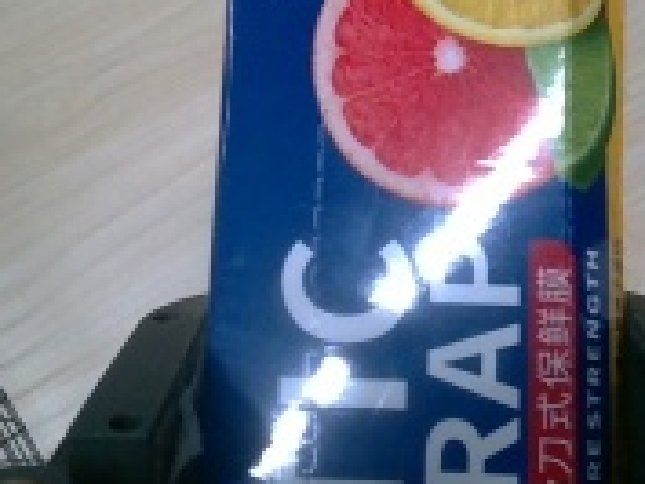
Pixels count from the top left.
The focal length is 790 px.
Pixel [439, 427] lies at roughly 8.4 centimeters from the camera.
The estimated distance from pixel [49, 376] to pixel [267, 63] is 24.3 centimeters.
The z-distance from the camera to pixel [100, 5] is 33.9 centimeters.
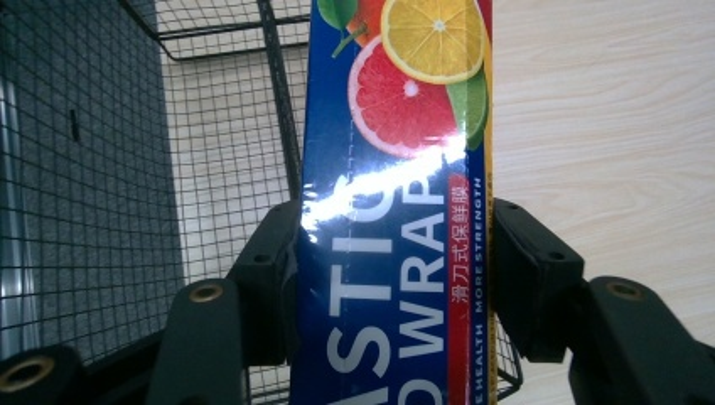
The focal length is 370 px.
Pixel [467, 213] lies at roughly 8.6 centimeters from the camera.
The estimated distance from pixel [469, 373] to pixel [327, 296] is 3.6 centimeters.
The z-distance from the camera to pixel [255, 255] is 7.5 centimeters.
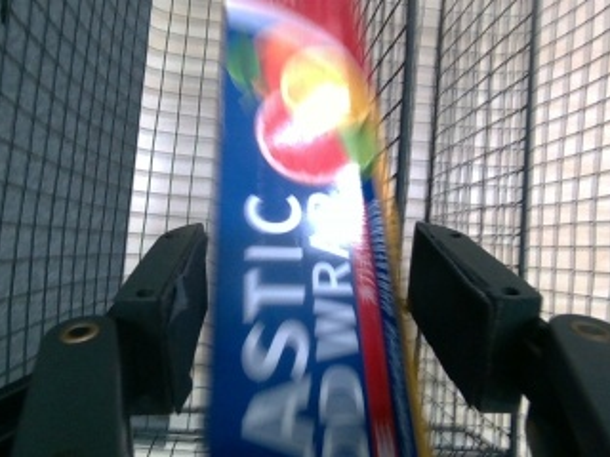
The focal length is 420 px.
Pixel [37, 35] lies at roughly 13.5 centimeters from the camera.
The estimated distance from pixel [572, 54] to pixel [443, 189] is 15.0 centimeters.
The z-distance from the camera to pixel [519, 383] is 7.5 centimeters.
